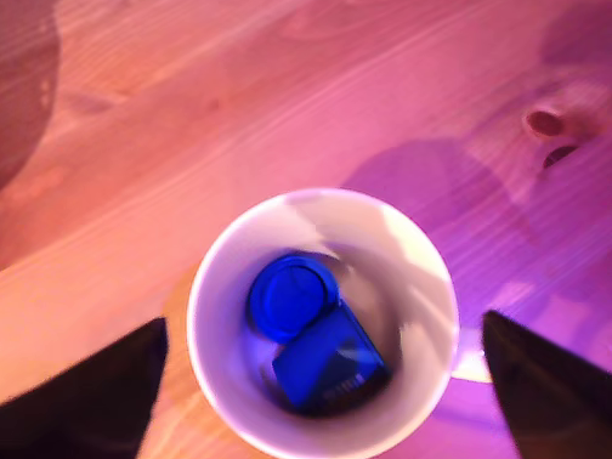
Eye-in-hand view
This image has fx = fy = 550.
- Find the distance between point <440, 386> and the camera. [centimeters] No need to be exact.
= 16
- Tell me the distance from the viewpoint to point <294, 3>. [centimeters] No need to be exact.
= 29
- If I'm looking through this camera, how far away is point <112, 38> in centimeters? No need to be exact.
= 29
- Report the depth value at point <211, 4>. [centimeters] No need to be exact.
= 29
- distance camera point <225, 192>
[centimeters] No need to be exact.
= 26
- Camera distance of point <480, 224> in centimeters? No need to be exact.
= 26
